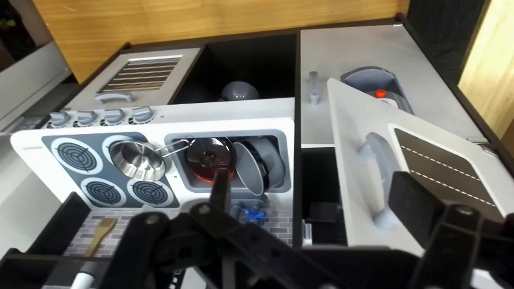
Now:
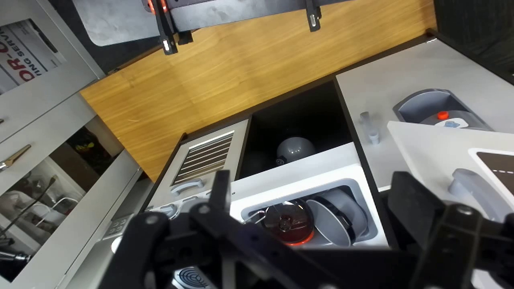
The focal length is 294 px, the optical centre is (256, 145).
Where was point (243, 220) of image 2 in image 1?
[165, 145]
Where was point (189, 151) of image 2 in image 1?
[127, 63]
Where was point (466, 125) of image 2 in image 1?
[395, 106]
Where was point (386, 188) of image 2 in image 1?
[309, 145]
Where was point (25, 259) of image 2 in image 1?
out of view
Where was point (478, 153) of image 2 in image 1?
[395, 129]
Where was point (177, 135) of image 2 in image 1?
[119, 43]
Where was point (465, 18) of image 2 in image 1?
[434, 18]
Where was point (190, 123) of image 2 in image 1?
[137, 33]
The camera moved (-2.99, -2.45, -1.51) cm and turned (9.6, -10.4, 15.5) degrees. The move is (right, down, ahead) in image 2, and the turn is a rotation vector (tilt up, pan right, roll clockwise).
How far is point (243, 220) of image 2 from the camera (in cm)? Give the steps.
Match in image 1: (165, 145)
Lens distortion: small
With the camera's turn undone = (165, 145) rotated by (-9.6, 10.4, -15.5) degrees = (229, 210)
Disparity in x = 229 - 243 = -14 px
Pixels from centre = 229 - 256 = -27 px
Depth = (focal length * move right - pixels from centre * move ahead) / disparity = (294 * (-2.99) - (-27) * (-1.51)) / (-14) = (-879.06 - 40.77) / (-14) = -919.83 / (-14) = 65.7 cm
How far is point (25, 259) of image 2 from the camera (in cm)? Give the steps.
Match in image 1: out of view, so can't triangulate
Depth by eye ≈ 95.9 cm
